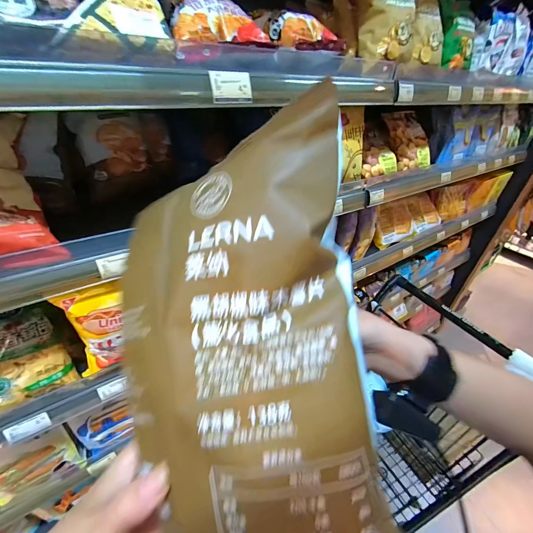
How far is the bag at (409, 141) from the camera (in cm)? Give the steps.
Endpoints: (400, 111), (416, 168)
Real span ≈ 18.8 cm
Span in the image = √((416 − 400)² + (168 − 111)²) = 59 px
Focal length ≈ 270 px
Distance = focal length × real span ÷ span in the image = 270 × 18.8 ÷ 59 = 86.0 cm
